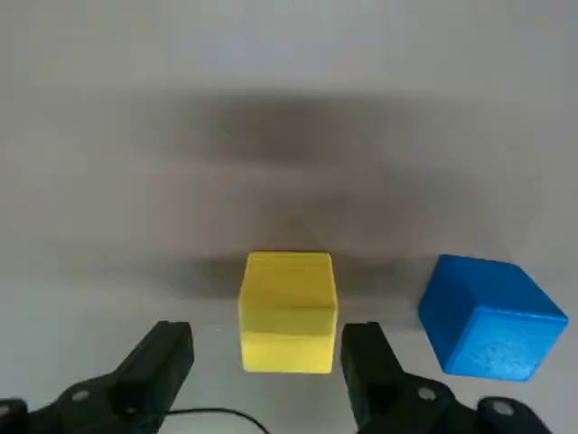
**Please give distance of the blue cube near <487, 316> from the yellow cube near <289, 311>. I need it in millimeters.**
96 millimetres

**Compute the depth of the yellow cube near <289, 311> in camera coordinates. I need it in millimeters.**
165 millimetres

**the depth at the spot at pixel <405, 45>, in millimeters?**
160 millimetres

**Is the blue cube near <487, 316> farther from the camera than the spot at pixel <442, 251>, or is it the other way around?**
The spot at pixel <442, 251>

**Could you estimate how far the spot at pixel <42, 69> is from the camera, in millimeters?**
166 millimetres

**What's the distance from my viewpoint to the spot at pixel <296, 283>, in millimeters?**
181 millimetres

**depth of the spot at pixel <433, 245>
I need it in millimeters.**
210 millimetres

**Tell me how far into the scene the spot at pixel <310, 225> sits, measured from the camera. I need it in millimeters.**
204 millimetres

